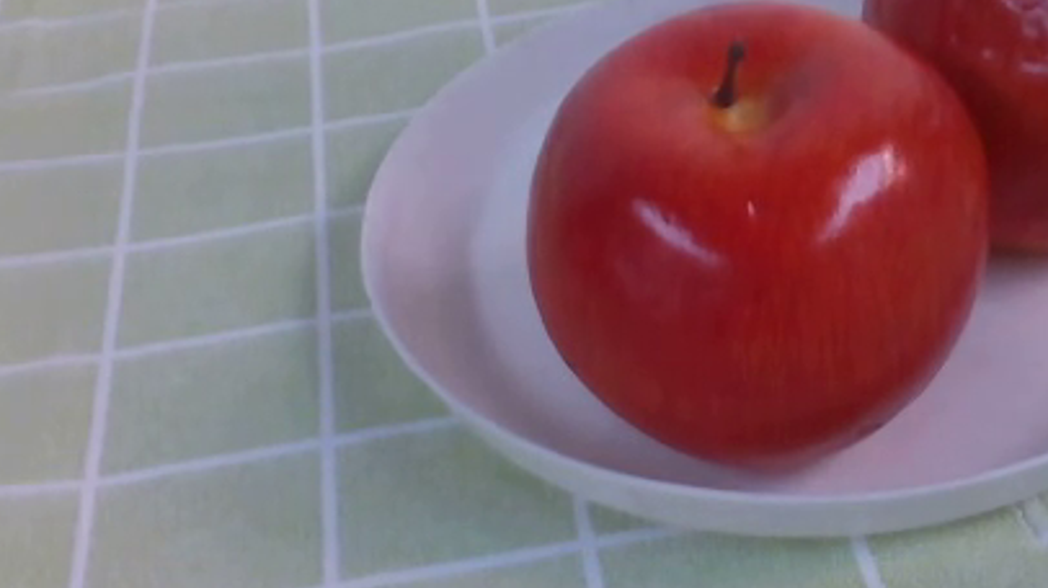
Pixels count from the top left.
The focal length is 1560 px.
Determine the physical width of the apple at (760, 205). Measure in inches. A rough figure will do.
Around 3 inches across.
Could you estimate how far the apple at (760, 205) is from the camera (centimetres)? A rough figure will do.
24 centimetres or so.
